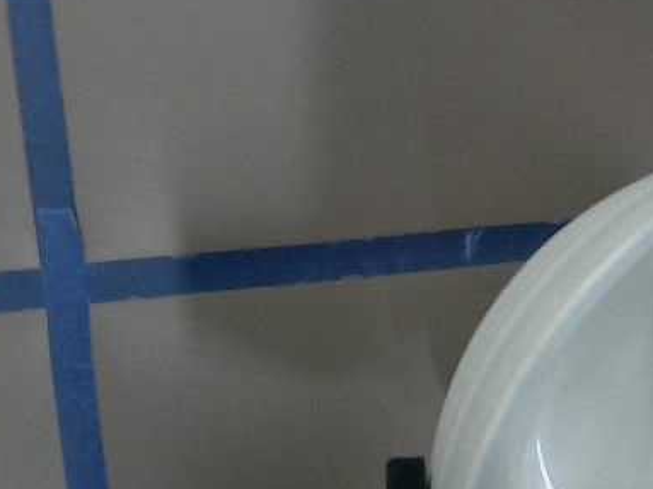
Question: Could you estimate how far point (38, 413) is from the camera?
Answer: 0.198 meters

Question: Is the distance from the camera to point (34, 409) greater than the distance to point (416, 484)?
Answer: yes

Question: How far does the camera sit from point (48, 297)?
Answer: 0.194 meters

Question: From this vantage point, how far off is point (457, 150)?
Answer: 0.194 meters

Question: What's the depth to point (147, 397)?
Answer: 0.200 meters

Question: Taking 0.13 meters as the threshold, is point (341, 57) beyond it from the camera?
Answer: yes

